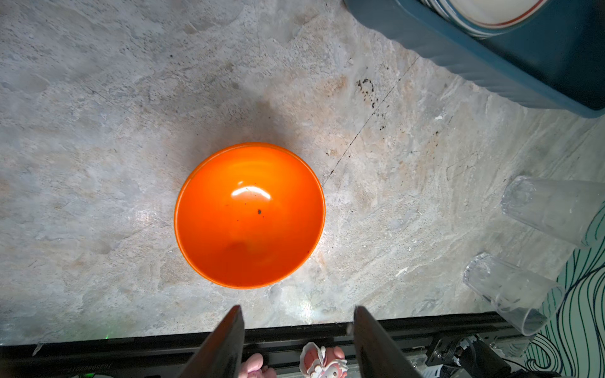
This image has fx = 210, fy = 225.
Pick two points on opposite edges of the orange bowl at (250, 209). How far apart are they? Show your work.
Physical size ≈ 11.2 cm
Edges: (174, 215), (325, 215)
Apparent size = 325 − 174 = 151 px
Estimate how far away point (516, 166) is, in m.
0.327
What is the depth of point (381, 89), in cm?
22.1
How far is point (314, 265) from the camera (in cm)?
26.3
